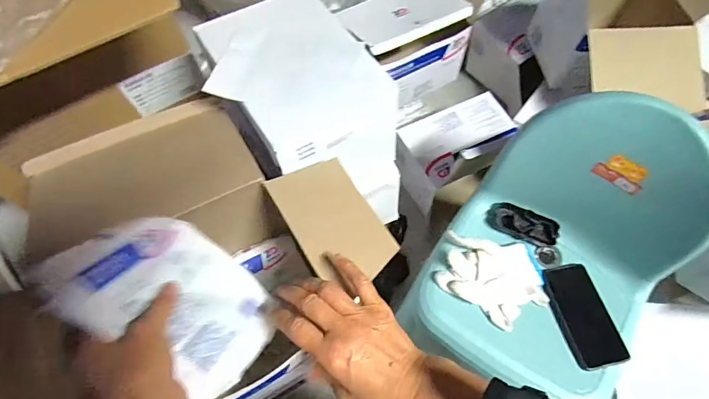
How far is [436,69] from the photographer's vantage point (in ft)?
3.051

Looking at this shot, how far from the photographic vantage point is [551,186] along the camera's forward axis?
641mm

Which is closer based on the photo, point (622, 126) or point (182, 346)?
point (182, 346)

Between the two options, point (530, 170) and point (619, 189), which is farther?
point (530, 170)

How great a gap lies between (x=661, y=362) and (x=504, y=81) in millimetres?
708

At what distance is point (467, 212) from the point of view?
70.2 cm

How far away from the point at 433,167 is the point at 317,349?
1.869 ft

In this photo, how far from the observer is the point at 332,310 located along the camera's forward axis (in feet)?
1.211

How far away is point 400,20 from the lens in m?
0.836

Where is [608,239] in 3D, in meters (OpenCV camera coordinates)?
(0.407, 0.064, 0.611)

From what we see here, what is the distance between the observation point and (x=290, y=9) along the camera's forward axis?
59.9 cm

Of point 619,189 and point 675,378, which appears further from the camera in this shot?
point 675,378

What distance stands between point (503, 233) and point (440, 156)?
250mm

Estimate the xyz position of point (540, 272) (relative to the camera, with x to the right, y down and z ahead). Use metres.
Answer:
(0.307, 0.120, 0.639)

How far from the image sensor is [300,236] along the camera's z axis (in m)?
0.455

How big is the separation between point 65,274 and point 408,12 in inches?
29.52

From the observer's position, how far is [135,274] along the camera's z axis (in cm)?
40.1

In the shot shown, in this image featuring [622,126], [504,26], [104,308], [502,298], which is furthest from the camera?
[504,26]

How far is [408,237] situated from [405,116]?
0.383 metres

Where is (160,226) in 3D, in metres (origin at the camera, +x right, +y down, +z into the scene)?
(-0.197, 0.028, 0.434)

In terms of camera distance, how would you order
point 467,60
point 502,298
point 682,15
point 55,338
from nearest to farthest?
point 55,338 < point 502,298 < point 682,15 < point 467,60

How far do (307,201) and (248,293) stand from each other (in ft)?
0.397

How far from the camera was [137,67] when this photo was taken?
71.4 centimetres
